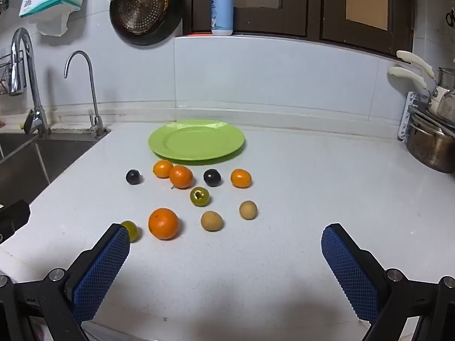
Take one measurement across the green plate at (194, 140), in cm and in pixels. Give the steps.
Physical size ~ 21.7 cm
Edge pixels: (148, 141), (244, 138)
Size in pixels = sqrt((244 - 148)**2 + (141 - 138)**2) = 96 px
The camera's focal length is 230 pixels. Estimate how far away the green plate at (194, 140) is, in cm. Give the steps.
Depth = focal length * physical size / size in pixels = 230 * 21.7 / 96 = 52.0 cm
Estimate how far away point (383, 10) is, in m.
0.50
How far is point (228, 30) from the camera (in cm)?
55.3
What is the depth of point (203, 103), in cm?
64.1
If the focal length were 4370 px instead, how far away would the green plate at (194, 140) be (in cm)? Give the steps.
Depth = focal length * physical size / size in pixels = 4370 * 21.7 / 96 = 987.8 cm
